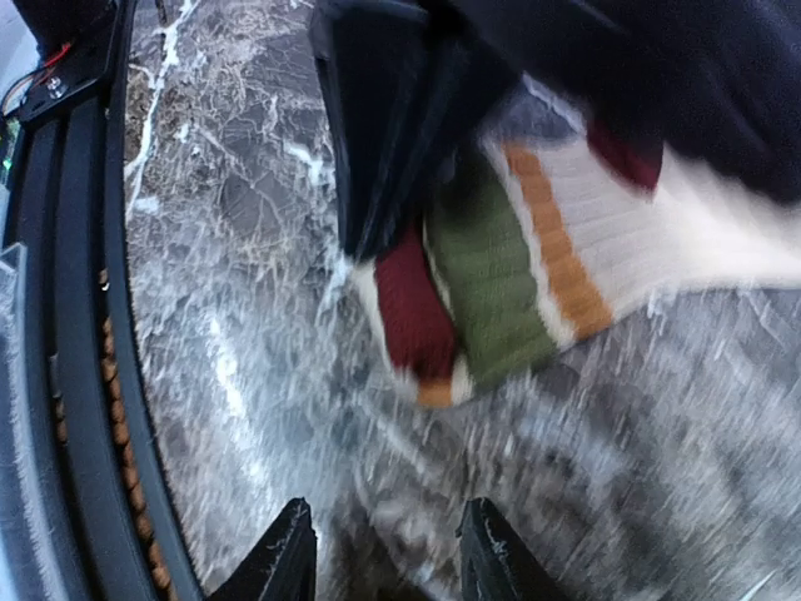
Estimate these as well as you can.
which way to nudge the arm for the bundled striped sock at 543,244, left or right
Confirmed: right.
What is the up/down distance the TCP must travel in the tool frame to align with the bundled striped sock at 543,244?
Target offset 0.04 m up.
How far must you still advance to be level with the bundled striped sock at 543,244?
0.08 m in the pointing direction.
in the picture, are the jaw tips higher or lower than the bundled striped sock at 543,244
The jaw tips are lower in the picture.
